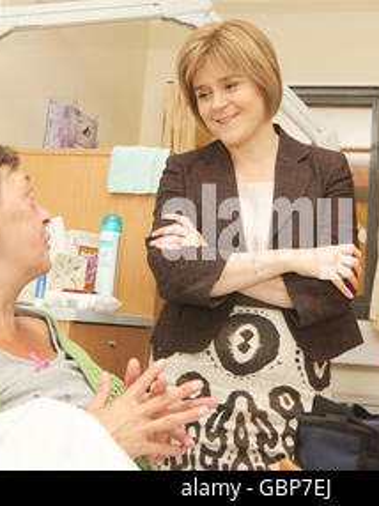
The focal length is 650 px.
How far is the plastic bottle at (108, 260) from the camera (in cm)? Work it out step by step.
Edges: (112, 213), (104, 296)
Real size ≈ 25.5 cm
Apparent size = sqrt((112 - 104)^2 + (296 - 213)^2) = 83 px
Distance from the camera = focal length * real size / apparent size = 650 * 25.5 / 83 = 199.7 cm
